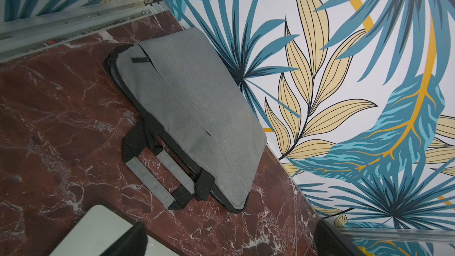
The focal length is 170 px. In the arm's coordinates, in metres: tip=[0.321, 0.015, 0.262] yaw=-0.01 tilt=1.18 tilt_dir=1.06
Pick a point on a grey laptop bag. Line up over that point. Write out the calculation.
Grey laptop bag: pixel (171, 74)
Where the gripper would land: (98, 225)
Gap right in the picture ≈ 0.041 m
Gap up in the picture ≈ 0.267 m
Picture right, in the arm's axes = (cos(yaw), sin(yaw)) = (cos(-0.01), sin(-0.01)) = (1.000, -0.010)
Picture up, in the arm's axes = (-sin(yaw), cos(yaw)) = (0.010, 1.000)
Move = gap right × picture right + gap up × picture up = 0.041 × (1.000, -0.010) + 0.267 × (0.010, 1.000) = (0.044, 0.267) m
Goal = tip + move = (0.321, 0.015) + (0.044, 0.267) = (0.365, 0.282) m
Length of the move = √(0.044² + 0.267²) = 0.271 m
Lined up to begin with (within 0.02 m)? 0.271 ≥ 0.02, so no
